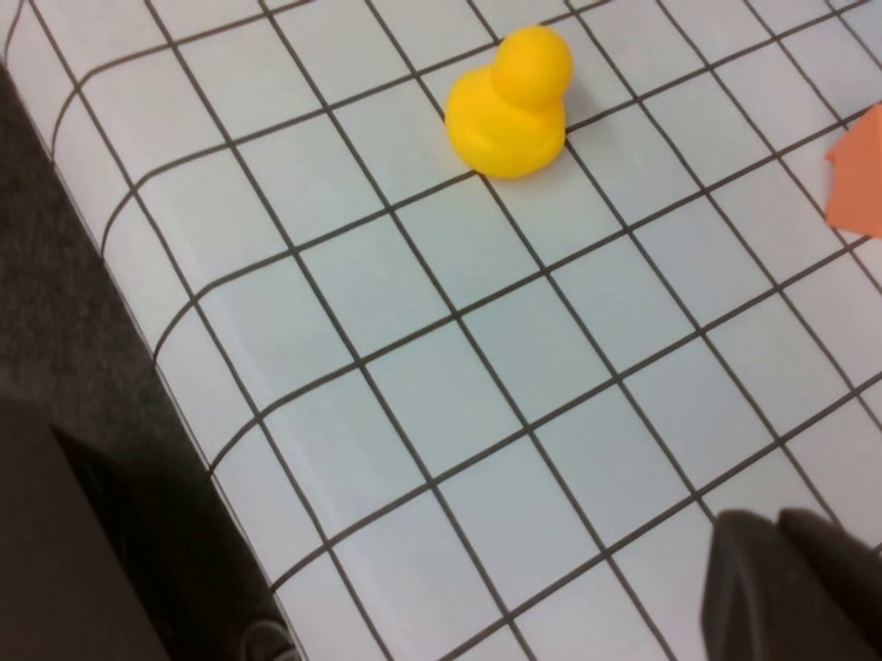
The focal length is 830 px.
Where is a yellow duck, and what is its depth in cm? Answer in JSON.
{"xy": [507, 103], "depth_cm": 30.6}
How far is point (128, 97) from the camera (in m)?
0.315
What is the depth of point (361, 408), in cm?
27.6
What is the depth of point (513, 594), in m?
0.261
